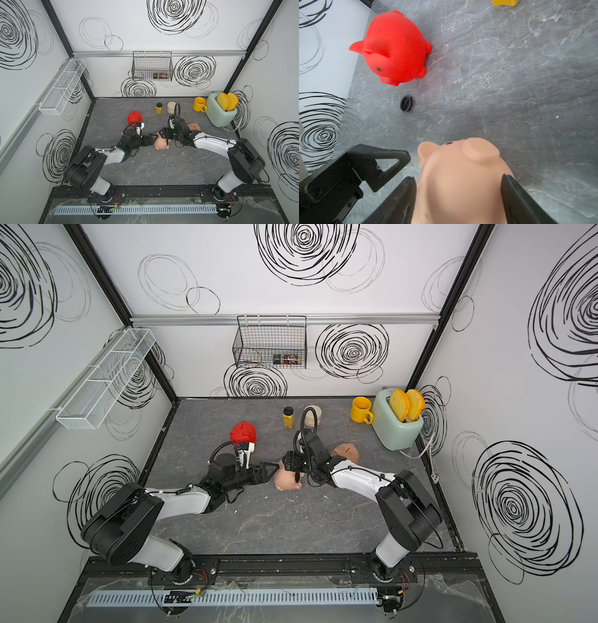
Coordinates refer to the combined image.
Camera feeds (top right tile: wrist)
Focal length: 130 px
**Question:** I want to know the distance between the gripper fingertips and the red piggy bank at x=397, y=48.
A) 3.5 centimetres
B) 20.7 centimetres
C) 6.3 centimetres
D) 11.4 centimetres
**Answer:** B

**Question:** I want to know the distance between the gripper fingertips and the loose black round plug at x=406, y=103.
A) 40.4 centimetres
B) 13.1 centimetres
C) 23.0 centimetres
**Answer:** C

